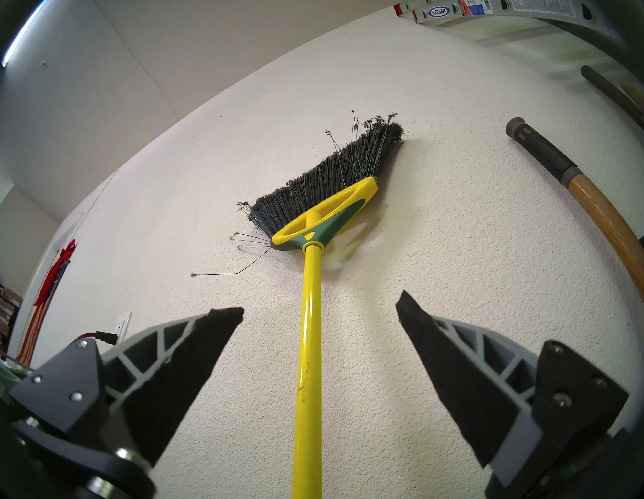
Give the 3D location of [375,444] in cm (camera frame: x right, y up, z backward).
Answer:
(6.2, -22.4, -26.0)

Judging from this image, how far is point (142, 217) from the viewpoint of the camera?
100.8 centimetres

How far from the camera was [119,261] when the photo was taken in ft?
2.833

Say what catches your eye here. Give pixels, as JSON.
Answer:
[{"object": "pole", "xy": [308, 350]}]

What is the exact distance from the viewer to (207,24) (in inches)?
58.22

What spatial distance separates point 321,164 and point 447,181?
0.847ft

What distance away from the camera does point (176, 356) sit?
7.2cm

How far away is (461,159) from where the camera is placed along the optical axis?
1.435 ft

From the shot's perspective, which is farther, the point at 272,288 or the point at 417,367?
the point at 272,288

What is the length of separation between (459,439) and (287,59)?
6.693 feet

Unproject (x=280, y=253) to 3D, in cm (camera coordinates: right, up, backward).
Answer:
(-8.3, -0.7, -50.2)

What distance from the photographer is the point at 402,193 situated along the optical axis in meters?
0.453

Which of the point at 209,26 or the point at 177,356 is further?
the point at 209,26

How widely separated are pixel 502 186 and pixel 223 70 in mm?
2191

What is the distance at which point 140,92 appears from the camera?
1.780 meters

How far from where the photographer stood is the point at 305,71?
3.866 ft

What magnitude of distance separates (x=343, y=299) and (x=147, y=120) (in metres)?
2.588

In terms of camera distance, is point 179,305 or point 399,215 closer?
point 399,215
